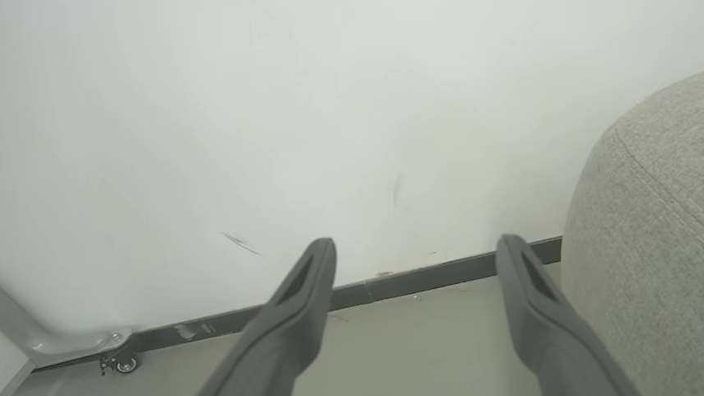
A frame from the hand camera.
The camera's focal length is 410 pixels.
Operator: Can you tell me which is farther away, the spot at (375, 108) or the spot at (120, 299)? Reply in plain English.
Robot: My answer is the spot at (120, 299).
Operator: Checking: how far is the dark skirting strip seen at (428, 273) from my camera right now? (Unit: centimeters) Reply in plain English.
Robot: Somewhere near 65.0 cm.
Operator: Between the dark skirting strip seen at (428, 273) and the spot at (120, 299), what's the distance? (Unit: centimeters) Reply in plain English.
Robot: I'd say 54.5 cm.
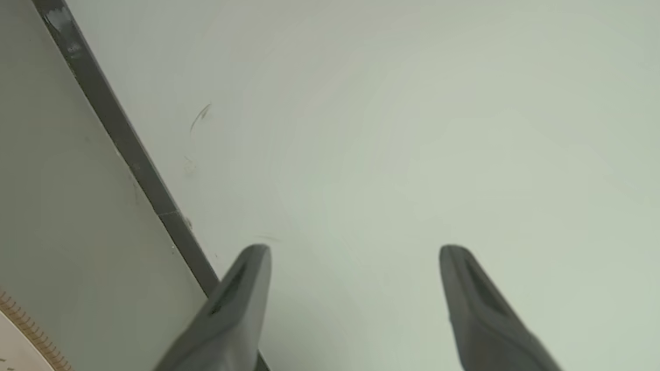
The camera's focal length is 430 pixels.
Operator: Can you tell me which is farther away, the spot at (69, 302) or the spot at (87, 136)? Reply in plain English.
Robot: My answer is the spot at (87, 136).
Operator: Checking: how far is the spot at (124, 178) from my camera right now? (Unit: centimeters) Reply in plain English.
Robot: Somewhere near 80.7 cm.
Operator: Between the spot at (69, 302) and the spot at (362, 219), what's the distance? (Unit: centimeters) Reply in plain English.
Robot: I'd say 48.8 cm.
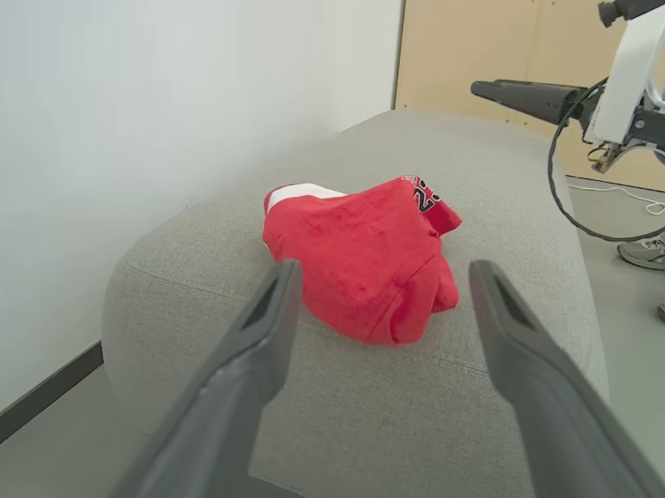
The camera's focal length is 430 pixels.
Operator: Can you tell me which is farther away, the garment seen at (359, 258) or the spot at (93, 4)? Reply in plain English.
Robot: My answer is the spot at (93, 4).
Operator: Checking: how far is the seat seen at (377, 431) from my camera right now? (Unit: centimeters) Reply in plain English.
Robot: Somewhere near 38.1 cm.
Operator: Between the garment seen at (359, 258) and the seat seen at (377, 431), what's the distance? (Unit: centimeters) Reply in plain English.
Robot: I'd say 16.2 cm.
